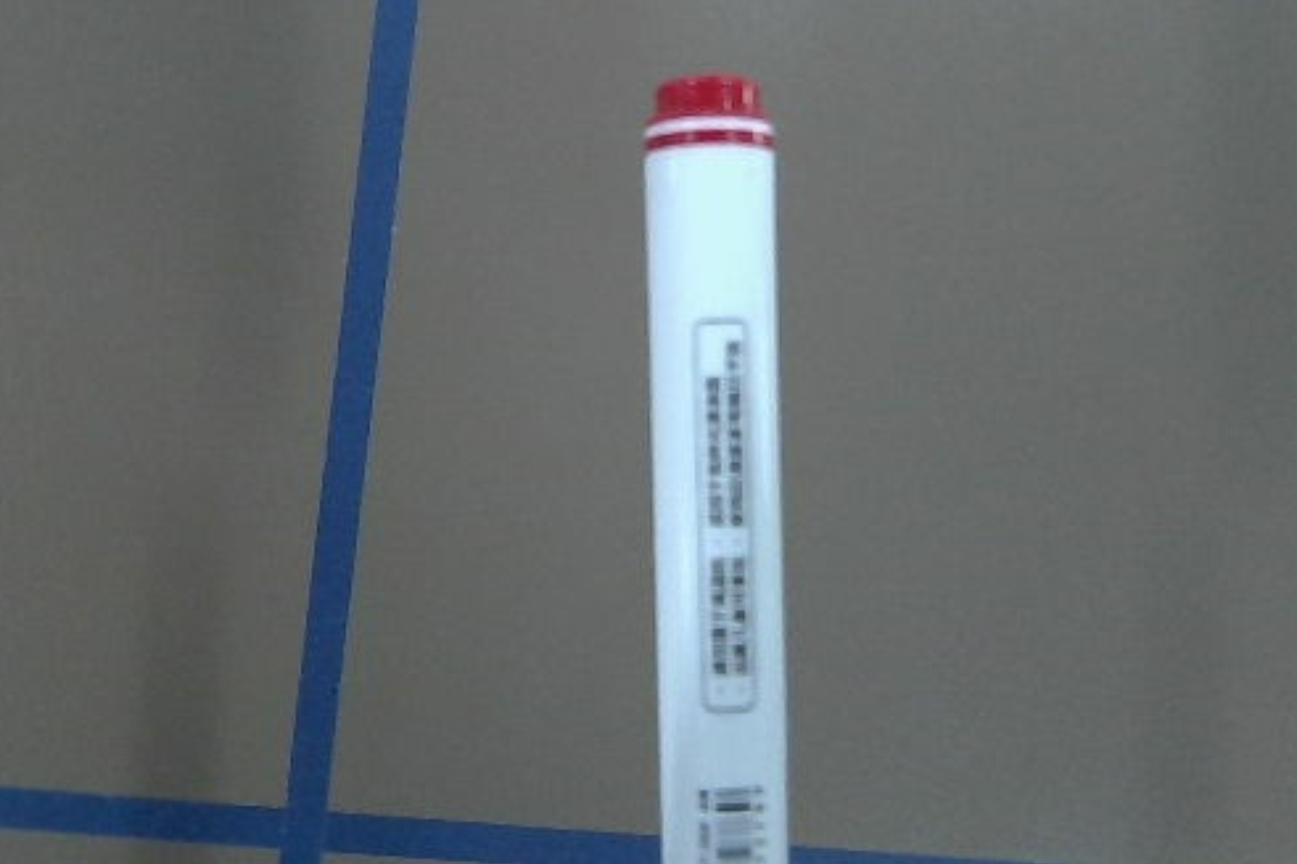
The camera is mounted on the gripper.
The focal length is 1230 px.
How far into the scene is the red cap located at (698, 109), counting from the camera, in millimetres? 135
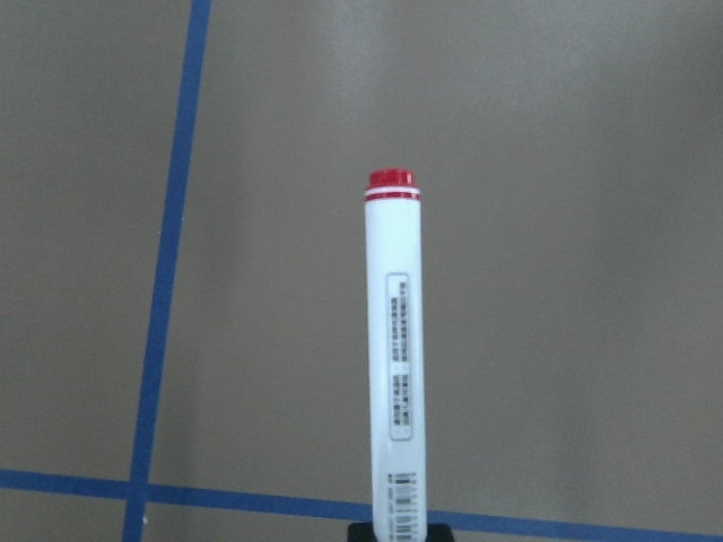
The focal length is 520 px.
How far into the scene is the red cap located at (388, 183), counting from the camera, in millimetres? 134
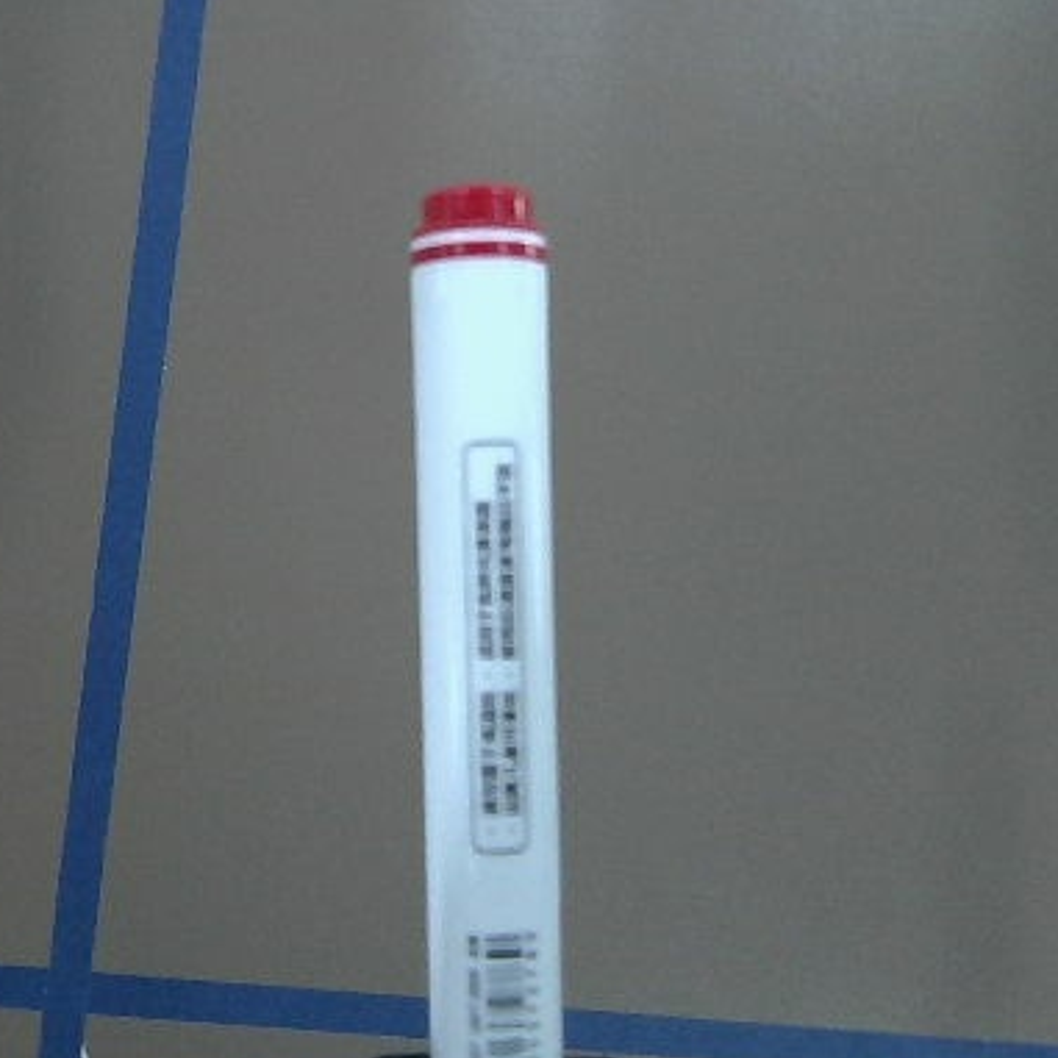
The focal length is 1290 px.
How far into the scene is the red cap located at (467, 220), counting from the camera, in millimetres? 136
